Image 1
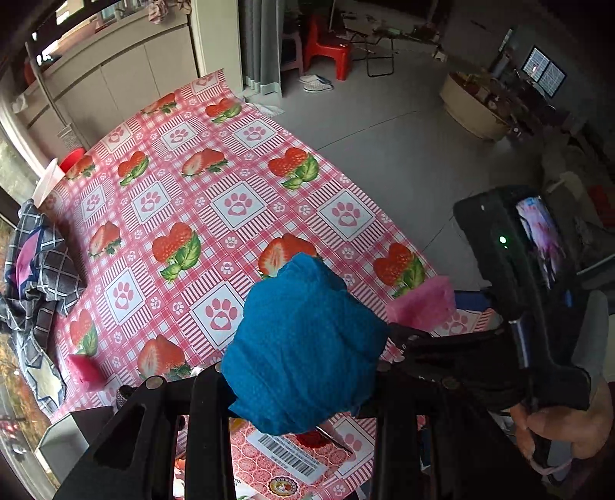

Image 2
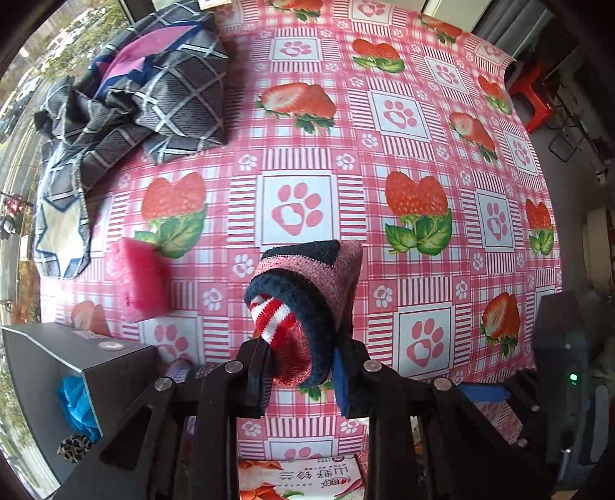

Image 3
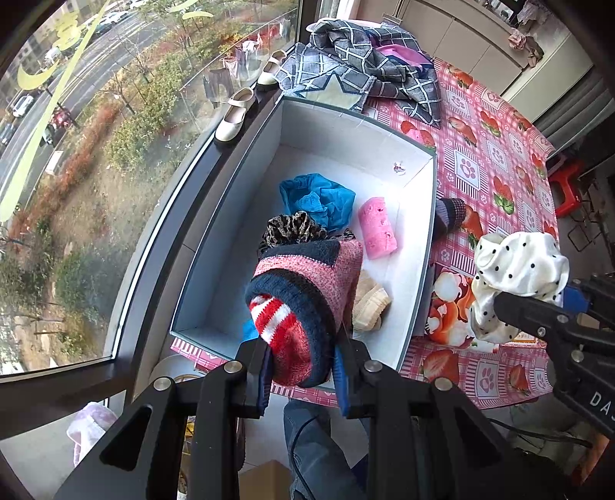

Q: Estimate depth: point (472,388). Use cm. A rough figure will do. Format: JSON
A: {"answer_cm": 28}
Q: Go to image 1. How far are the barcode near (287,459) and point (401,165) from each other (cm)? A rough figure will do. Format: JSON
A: {"answer_cm": 140}
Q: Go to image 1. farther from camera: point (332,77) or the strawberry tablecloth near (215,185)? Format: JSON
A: {"answer": "point (332,77)"}
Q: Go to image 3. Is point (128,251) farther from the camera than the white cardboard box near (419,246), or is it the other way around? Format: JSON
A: {"answer": "point (128,251)"}
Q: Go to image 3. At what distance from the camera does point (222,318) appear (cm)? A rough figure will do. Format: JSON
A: {"answer_cm": 27}
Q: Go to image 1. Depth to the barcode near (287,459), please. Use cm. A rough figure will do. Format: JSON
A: {"answer_cm": 13}
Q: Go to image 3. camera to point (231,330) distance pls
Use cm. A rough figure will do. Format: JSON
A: {"answer_cm": 27}
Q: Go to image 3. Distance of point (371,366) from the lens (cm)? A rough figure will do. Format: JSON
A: {"answer_cm": 7}
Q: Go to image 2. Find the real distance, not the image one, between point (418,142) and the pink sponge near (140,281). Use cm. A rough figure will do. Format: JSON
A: {"answer_cm": 30}
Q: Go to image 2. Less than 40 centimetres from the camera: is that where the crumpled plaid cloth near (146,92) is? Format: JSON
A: {"answer": true}
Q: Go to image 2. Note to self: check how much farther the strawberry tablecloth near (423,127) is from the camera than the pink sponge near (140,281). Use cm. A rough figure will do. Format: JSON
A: {"answer_cm": 7}
